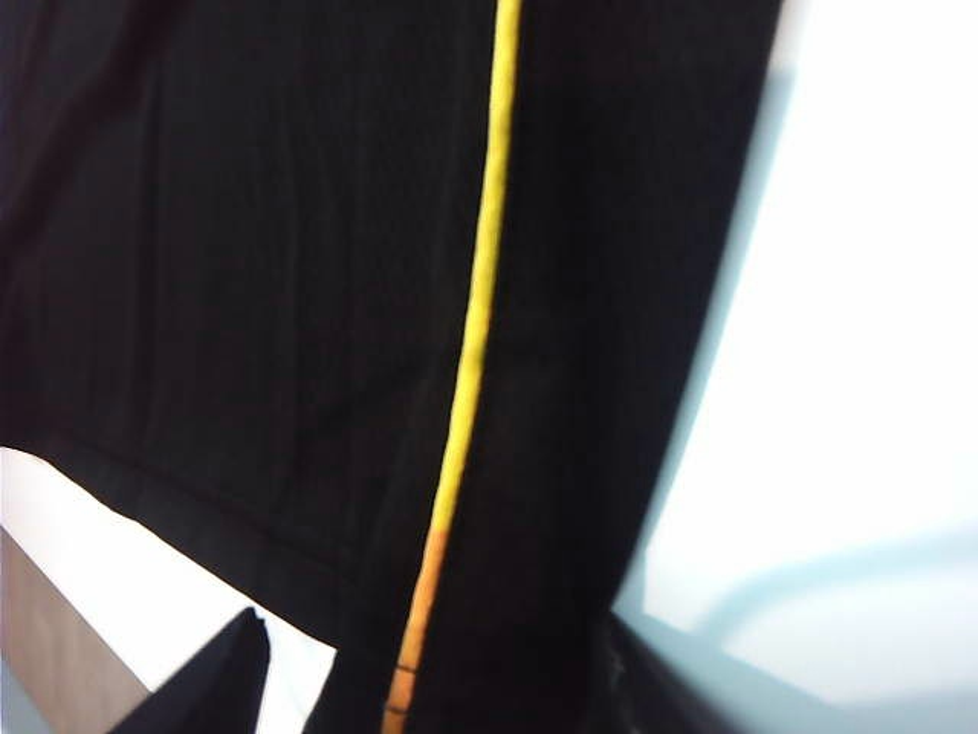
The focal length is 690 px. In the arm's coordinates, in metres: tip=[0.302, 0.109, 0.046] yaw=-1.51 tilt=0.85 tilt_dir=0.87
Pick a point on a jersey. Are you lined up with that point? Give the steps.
Jersey: pixel (229, 276)
Spot straight below the gripper: (527, 597)
Offset right in the image ≈ -0.093 m
Offset up in the image ≈ 0.058 m
Image right, in the arm's axes = (cos(yaw), sin(yaw)) = (cos(-1.51), sin(-1.51)) = (0.061, -0.998)
Image up, in the arm's axes = (-sin(yaw), cos(yaw)) = (0.998, 0.061)
Move = offset right · image right + offset up · image up = -0.093 · (0.061, -0.998) + 0.058 · (0.998, 0.061) = (0.052, 0.096) m
Target = tip + move = (0.302, 0.109) + (0.052, 0.096) = (0.354, 0.205) m
Distance to move = √(0.052² + 0.096²) = 0.109 m
Lined up (within 0.02 m)? 0.109 ≥ 0.02, so no
